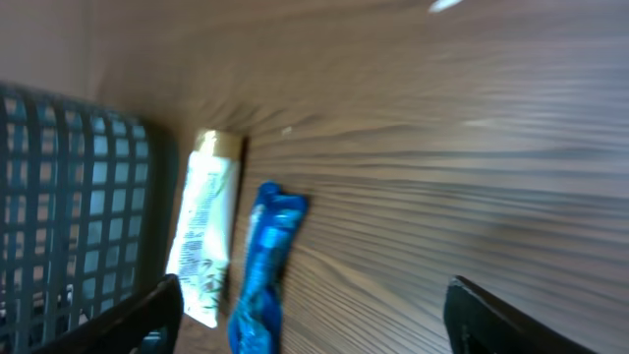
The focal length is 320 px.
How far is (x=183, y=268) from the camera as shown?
330 millimetres

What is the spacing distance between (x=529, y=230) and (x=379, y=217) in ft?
0.312

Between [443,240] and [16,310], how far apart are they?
1.359ft

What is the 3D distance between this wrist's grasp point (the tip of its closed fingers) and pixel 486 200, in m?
0.150

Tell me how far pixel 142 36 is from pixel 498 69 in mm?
518

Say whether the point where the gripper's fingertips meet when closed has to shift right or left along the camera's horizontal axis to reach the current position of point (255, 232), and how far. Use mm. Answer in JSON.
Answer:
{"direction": "left", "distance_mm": 50}

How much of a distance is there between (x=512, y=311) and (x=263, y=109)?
0.287 meters

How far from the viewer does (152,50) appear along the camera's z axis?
18.96 inches

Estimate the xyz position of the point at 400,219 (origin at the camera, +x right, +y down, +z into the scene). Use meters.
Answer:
(0.065, 0.032, 0.232)

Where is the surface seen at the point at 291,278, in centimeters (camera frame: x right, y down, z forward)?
(-1.9, 9.7, 30.0)

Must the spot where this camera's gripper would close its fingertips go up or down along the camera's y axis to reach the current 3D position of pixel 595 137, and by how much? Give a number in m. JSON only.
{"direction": "up", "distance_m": 0.055}

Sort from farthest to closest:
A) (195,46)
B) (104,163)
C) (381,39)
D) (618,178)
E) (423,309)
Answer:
(195,46) > (104,163) > (381,39) > (423,309) > (618,178)

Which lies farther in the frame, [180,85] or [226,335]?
[180,85]

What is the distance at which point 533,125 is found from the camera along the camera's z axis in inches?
7.13

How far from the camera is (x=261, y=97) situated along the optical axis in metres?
0.326

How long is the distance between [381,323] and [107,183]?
325mm

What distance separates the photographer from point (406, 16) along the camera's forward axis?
0.751 feet

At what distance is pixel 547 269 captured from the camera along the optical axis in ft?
0.579

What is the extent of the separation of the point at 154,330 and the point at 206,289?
0.285 meters

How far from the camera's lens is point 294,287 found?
29.8cm

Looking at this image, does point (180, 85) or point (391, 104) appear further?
point (180, 85)

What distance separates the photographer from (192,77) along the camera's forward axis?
411 mm

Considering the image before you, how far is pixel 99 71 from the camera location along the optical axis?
626 millimetres

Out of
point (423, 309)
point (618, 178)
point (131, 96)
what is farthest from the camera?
point (131, 96)

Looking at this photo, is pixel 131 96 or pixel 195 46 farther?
pixel 131 96

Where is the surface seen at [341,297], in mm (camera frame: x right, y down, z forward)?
(25, 101, 264)

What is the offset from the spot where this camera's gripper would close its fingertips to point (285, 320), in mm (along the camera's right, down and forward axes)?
(-25, 104, 210)
